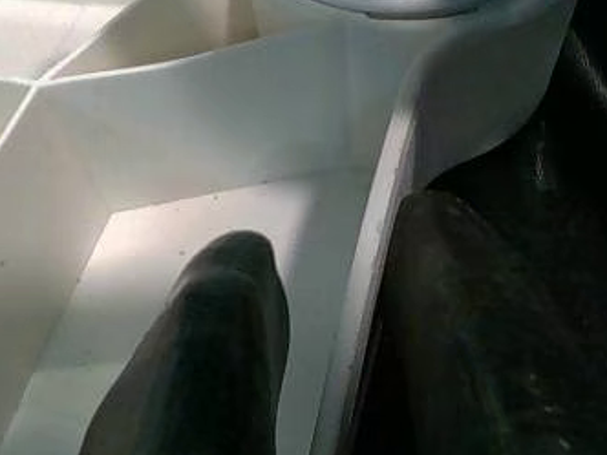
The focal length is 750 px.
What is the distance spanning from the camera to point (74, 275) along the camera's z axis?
0.136 metres

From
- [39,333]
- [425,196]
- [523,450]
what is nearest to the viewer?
[523,450]

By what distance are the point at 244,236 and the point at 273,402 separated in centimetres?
2.3

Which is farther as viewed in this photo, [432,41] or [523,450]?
[432,41]

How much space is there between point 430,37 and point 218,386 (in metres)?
0.066

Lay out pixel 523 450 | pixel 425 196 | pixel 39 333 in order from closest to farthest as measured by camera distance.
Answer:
pixel 523 450 → pixel 425 196 → pixel 39 333

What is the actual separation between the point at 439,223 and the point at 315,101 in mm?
48

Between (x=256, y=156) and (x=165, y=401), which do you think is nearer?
(x=165, y=401)

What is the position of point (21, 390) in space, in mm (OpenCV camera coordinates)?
(-47, 27, 123)

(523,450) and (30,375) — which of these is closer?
(523,450)

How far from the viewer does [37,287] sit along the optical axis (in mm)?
127

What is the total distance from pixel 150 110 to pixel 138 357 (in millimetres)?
64

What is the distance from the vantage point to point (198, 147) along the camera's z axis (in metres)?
0.134

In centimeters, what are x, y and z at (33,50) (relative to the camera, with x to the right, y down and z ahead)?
(-6.5, -4.3, 17.3)

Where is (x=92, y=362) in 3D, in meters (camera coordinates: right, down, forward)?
(-0.036, 0.023, 0.125)

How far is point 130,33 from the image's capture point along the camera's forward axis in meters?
0.136

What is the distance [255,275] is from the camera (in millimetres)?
82

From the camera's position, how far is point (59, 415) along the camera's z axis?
0.120m

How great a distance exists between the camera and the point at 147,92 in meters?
0.124

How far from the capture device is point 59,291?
0.435ft

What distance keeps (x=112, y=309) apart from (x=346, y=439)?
0.063m

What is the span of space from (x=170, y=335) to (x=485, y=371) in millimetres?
29

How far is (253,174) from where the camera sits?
13.9 cm
